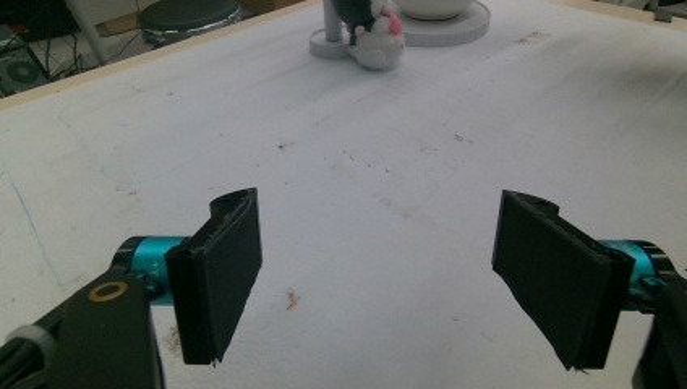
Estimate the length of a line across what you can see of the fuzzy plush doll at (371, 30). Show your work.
Real size ≈ 5.1 cm
Edges: (350, 38), (398, 20)
Size in pixels = √((398 - 350)² + (38 - 20)²) = 51 px
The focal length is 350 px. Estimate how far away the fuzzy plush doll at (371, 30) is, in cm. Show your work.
Distance = focal length × real size / size in pixels = 350 × 5.1 / 51 = 35.0 cm
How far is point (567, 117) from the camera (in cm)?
30.8
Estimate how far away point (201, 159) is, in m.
0.279
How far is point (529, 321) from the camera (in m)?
0.181
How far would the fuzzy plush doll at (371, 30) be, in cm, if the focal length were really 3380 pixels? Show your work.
Distance = focal length × real size / size in pixels = 3380 × 5.1 / 51 = 338.0 cm
